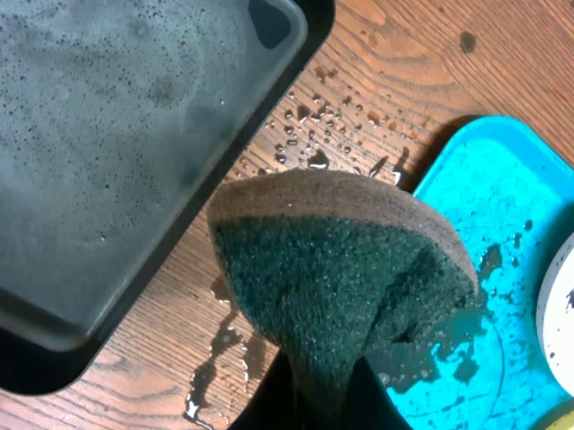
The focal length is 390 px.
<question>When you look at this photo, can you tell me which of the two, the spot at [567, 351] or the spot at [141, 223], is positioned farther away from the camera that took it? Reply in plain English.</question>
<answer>Looking at the spot at [567, 351] and the spot at [141, 223], the one further back is the spot at [567, 351].</answer>
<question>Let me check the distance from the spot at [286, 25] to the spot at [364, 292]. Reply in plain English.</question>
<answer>As the crow flies, the spot at [286, 25] to the spot at [364, 292] is 209 mm.</answer>
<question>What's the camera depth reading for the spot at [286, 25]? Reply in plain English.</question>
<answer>The camera's distance to the spot at [286, 25] comes out to 237 mm.</answer>
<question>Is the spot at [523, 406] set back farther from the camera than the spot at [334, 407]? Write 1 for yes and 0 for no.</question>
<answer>1</answer>
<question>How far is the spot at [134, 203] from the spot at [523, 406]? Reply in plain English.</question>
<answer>The straight-line distance between the spot at [134, 203] and the spot at [523, 406] is 344 mm.</answer>
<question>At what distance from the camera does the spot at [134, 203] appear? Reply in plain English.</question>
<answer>The spot at [134, 203] sits 238 mm from the camera.</answer>
